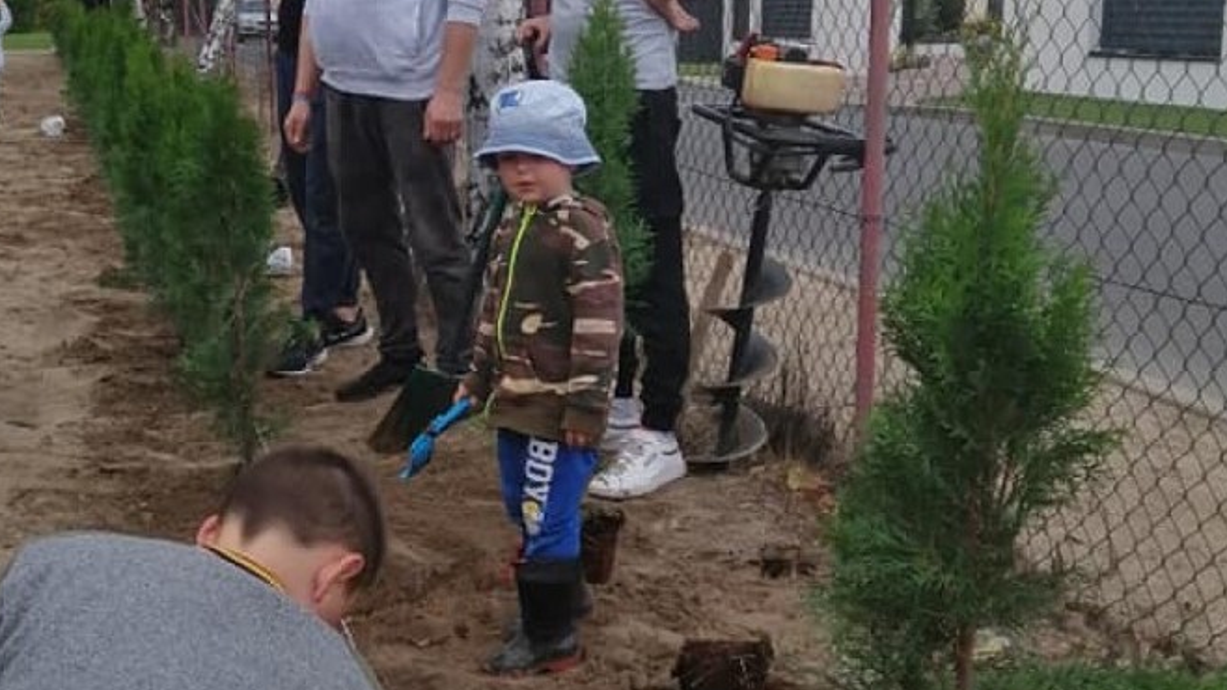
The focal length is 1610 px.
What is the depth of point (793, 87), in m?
4.801
